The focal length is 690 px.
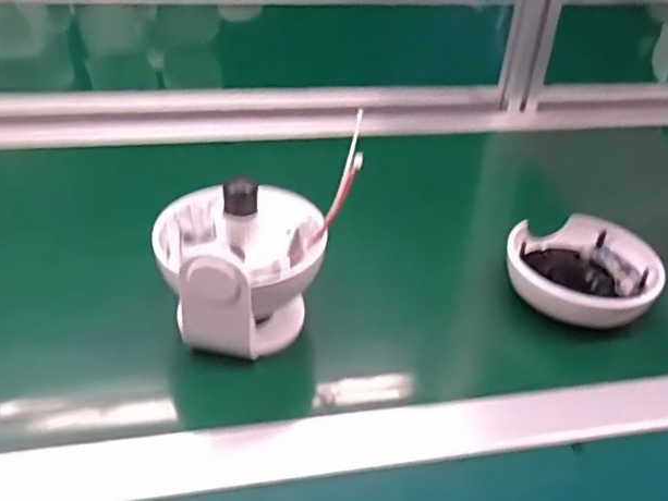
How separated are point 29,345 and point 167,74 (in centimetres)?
59.3

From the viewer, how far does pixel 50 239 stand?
116.8cm

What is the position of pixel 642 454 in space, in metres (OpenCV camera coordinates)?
(0.195, 0.129, 0.432)

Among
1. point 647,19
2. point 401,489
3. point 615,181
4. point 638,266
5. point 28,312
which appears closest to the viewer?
point 401,489

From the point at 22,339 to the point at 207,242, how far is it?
0.851 m

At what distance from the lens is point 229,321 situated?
44.7 cm

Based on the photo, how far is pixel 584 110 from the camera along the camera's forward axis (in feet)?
2.735

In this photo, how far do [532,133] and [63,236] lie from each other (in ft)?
2.579

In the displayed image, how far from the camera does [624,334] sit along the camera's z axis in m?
0.552

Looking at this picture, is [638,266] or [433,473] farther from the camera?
[638,266]

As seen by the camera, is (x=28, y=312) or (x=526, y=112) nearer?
(x=526, y=112)

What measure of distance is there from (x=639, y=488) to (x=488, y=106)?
0.579 m

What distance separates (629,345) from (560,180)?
0.382m

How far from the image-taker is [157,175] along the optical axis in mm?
1203

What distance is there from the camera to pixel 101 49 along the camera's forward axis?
127.6 centimetres

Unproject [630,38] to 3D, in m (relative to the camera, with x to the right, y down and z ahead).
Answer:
(0.825, -0.590, 1.903)

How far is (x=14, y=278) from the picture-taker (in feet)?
3.737

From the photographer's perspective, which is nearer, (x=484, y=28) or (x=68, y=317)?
(x=68, y=317)

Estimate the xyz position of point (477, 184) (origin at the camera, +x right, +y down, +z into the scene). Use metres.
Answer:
(0.206, -0.094, 0.978)

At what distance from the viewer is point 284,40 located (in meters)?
1.494

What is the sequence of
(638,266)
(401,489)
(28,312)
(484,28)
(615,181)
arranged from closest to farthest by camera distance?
(401,489) < (638,266) < (615,181) < (28,312) < (484,28)

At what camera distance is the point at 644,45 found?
187.7 cm

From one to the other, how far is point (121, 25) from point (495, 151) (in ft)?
2.485
